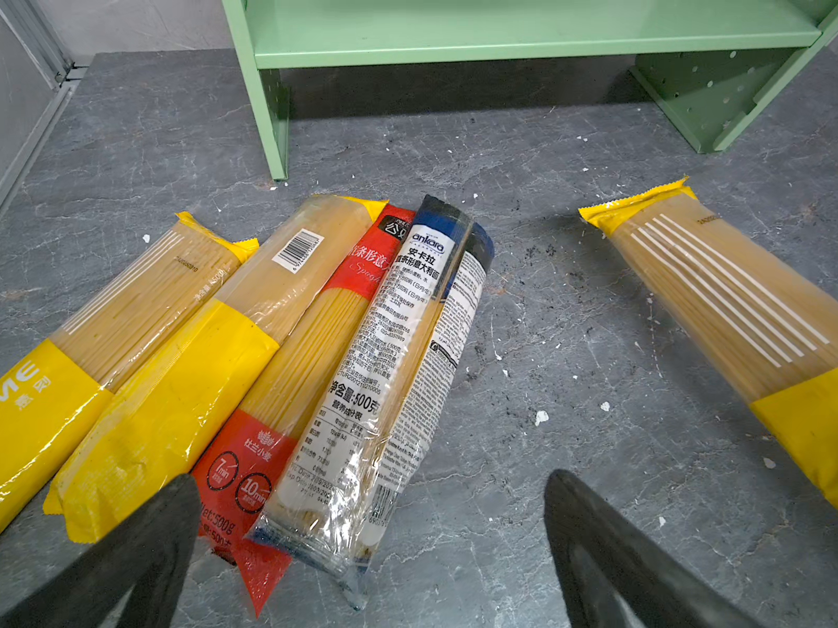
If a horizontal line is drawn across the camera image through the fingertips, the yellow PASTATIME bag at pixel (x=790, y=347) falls above it.
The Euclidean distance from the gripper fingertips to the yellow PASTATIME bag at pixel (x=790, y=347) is 10.9 in.
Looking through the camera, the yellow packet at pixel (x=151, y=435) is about 8.8 in away.
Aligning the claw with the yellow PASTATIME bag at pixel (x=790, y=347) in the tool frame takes 9.9 in to the right and 1.3 in down.
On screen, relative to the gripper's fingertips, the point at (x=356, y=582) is lower.
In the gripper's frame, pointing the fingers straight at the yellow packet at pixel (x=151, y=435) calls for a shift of 5.5 in to the left and 3.4 in down.
